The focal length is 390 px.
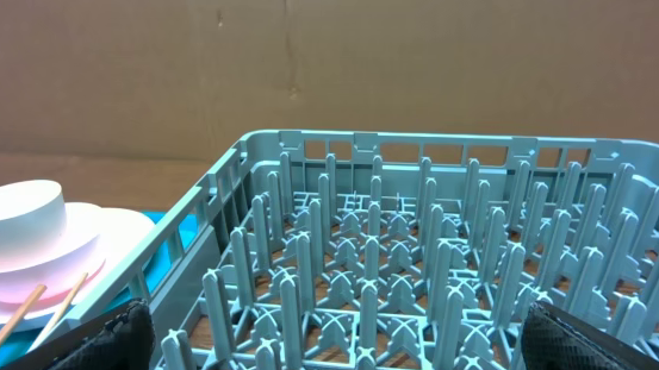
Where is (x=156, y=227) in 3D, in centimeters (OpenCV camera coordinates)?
(-13.0, 3.2, 29.4)

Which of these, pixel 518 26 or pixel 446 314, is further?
pixel 518 26

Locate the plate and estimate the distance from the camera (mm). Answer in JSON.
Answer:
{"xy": [113, 234], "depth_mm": 424}

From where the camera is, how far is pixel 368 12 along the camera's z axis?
1.743 feet

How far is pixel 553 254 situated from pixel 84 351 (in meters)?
0.372

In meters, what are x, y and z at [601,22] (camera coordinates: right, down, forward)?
(0.357, -0.215, 0.494)

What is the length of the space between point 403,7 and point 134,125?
1.579ft

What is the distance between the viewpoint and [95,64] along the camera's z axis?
0.630 m

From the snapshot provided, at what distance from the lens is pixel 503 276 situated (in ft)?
0.977

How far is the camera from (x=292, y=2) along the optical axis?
541 mm

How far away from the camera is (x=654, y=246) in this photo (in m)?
0.388

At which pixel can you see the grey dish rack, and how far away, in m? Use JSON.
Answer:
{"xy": [436, 277], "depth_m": 0.299}

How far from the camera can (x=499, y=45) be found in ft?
1.720

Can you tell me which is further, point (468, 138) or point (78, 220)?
point (468, 138)

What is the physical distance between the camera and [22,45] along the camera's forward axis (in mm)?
637

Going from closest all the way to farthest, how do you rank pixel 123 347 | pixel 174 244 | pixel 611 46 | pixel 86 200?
pixel 123 347, pixel 174 244, pixel 611 46, pixel 86 200

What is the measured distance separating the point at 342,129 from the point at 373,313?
392mm

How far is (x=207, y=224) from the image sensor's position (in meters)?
0.367

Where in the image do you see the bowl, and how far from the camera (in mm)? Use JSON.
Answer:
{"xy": [12, 224], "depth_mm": 323}

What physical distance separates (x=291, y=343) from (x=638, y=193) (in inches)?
15.97
